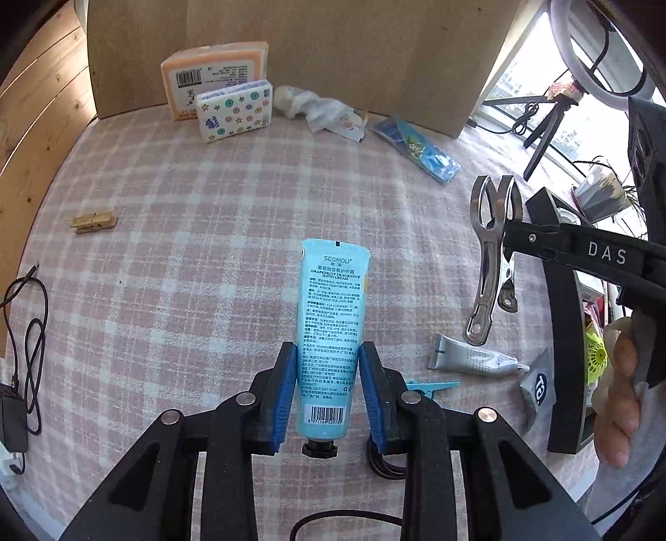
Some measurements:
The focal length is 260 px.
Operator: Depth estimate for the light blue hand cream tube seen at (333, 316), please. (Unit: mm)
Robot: Roughly 112 millimeters.
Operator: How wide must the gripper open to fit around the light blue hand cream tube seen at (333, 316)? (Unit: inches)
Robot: Roughly 1.2 inches.
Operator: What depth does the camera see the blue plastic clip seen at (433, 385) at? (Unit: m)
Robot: Roughly 0.162 meters.
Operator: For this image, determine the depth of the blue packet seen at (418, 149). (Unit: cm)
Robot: Roughly 25.4 centimeters.
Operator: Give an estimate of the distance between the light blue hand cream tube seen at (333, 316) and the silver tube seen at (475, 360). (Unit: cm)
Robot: Roughly 14.6 centimeters.
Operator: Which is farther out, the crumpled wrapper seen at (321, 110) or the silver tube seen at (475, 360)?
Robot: The crumpled wrapper.
